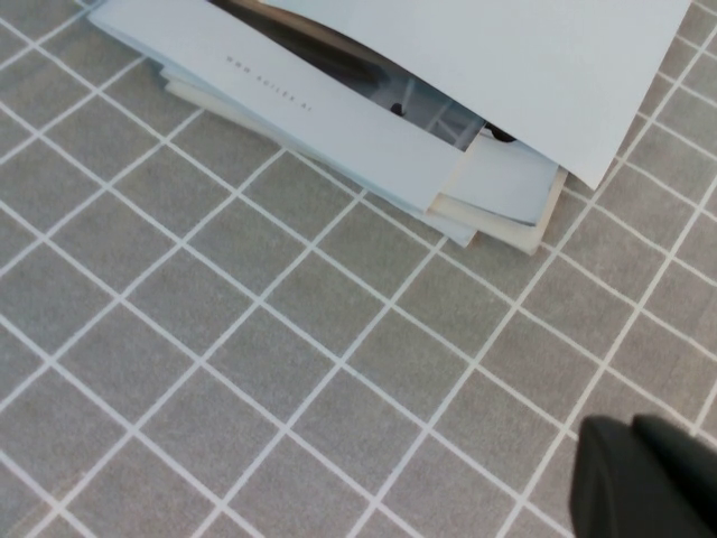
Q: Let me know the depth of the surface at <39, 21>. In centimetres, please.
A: 37.4cm
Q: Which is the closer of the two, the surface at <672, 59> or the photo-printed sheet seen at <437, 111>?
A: the photo-printed sheet seen at <437, 111>
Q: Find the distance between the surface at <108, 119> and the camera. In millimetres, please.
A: 351mm
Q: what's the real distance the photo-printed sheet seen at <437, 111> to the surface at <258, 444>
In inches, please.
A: 7.8in
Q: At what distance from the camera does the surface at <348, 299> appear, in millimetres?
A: 322mm
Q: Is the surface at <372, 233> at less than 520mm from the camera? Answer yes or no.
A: yes
